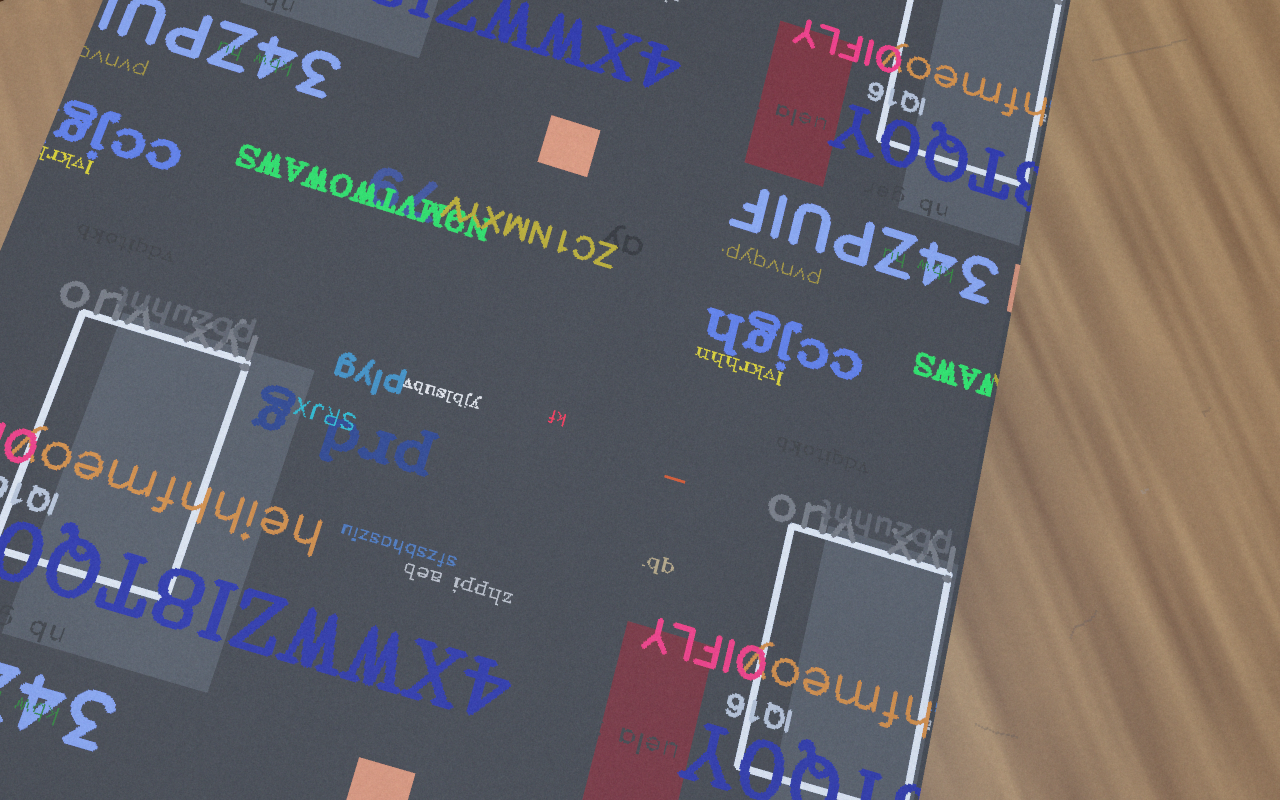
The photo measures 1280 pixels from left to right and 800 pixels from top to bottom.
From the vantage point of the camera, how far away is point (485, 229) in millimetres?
369

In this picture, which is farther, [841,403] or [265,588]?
[841,403]

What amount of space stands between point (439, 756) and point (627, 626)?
3.3 centimetres

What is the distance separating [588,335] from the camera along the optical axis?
0.366 m

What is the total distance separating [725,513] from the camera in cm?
35.8

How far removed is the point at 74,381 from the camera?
1.138 ft

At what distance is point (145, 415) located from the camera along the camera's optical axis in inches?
13.65

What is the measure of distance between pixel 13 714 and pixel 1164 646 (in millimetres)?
178

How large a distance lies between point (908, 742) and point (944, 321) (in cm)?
6.8

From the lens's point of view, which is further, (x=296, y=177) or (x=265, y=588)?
(x=296, y=177)

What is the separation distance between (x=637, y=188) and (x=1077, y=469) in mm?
87

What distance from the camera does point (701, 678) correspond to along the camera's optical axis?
34.7cm

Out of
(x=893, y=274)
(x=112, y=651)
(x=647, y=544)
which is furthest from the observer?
(x=893, y=274)

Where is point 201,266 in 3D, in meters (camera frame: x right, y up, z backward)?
(-0.063, 0.019, -0.358)

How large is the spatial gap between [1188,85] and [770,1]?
0.087m

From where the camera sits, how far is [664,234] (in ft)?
1.231

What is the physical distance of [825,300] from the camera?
376 millimetres

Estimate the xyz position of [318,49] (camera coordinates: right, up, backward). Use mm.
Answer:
(-49, 53, -377)

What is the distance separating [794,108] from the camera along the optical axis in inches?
15.32

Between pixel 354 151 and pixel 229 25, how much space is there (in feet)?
0.092

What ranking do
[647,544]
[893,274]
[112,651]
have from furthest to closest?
[893,274] → [647,544] → [112,651]

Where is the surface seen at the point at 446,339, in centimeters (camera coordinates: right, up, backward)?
(-2.8, 0.9, -36.1)
